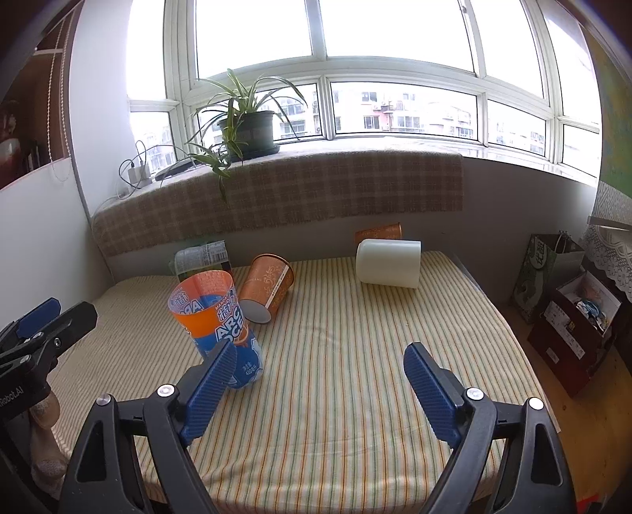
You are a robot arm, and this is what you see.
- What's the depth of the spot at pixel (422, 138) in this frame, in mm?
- 1029mm
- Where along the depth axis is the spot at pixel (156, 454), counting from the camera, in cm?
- 3.7cm
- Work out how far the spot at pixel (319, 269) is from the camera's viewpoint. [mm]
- 445mm
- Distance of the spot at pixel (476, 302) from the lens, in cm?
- 31.9cm
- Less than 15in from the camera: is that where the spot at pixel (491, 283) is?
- Nope
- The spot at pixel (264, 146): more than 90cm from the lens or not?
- Nope
